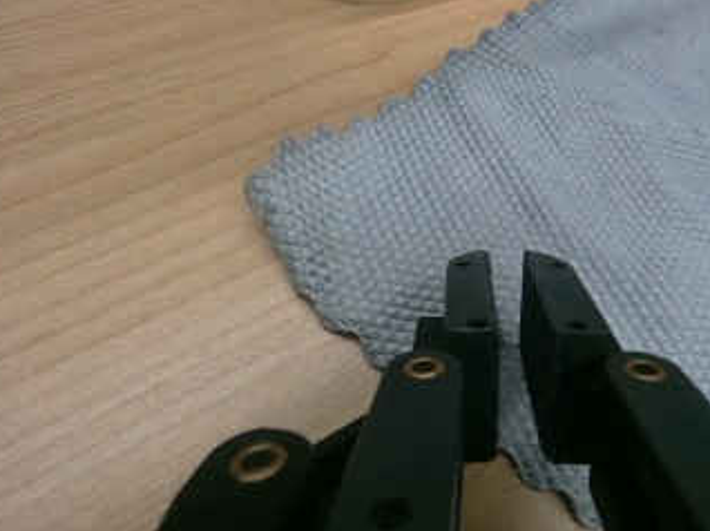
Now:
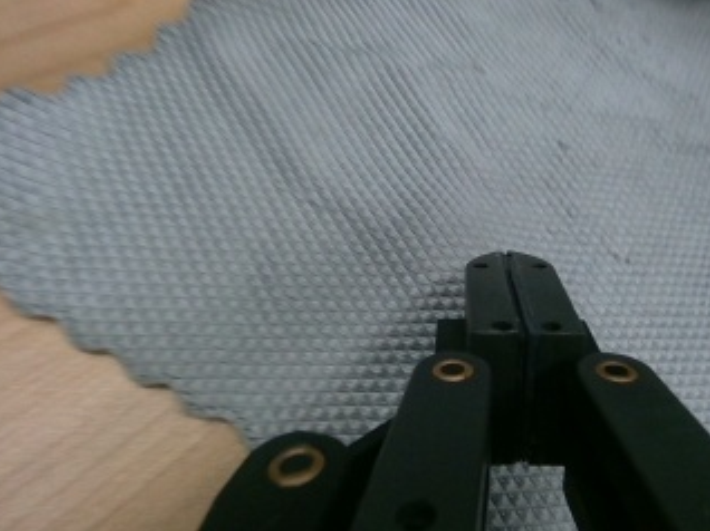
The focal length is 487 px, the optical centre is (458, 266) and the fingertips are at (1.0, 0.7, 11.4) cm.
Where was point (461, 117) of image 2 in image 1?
[686, 178]
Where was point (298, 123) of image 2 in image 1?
[541, 172]
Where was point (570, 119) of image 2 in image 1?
out of view
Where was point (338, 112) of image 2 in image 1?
[573, 165]
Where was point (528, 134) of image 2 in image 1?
out of view
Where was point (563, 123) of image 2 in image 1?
out of view
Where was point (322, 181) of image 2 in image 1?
[569, 229]
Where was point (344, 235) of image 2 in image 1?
[592, 280]
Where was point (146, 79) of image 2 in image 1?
[409, 122]
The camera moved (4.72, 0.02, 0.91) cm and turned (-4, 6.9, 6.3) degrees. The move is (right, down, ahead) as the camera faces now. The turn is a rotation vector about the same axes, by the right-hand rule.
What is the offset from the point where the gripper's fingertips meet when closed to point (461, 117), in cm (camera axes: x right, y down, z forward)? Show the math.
In image 1: (686, 178)
Lens distortion: small
Without the rotation = (686, 178) rotated by (4, -6.9, -6.3) degrees = (609, 127)
Disparity in x = 609 - 461 = 148 px
Pixels from centre = 609 - 458 = 151 px
Depth = (focal length × move right - pixels from centre × move ahead) / disparity = (487 × 4.72 - 151 × 0.91) / 148 = (2298.64 - 137.41) / 148 = 2161.23 / 148 = 14.6 cm
Right of the camera = (x - centre x) × depth / focal length = (461 - 458) × 14.6 / 487 = 0.1 cm
Down from the camera = (y - centre y) × depth / focal length = (117 - 266) × 14.6 / 487 = -4.5 cm
Offset = (right, down, depth) - fingertips = (0.1, -4.5, 14.6) - (1.0, 0.7, 11.4) = (-0.9, -5.2, 3.2) cm
Between the fingers? no
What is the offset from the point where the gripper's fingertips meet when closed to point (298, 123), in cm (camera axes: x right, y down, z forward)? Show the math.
In image 1: (541, 172)
Lens distortion: small
Without the rotation = (541, 172) rotated by (4, -6.9, -6.3) degrees = (470, 132)
Disparity in x = 470 - 298 = 172 px
Pixels from centre = 470 - 458 = 12 px
Depth = (focal length × move right - pixels from centre × move ahead) / disparity = (487 × 4.72 - 12 × 0.91) / 172 = (2298.64 - 10.92) / 172 = 2287.72 / 172 = 13.3 cm
Right of the camera = (x - centre x) × depth / focal length = (298 - 458) × 13.3 / 487 = -4.4 cm
Down from the camera = (y - centre y) × depth / focal length = (123 - 266) × 13.3 / 487 = -3.9 cm
Offset = (right, down, depth) - fingertips = (-4.4, -3.9, 13.3) - (1.0, 0.7, 11.4) = (-5.4, -4.6, 1.9) cm
Between the fingers? no
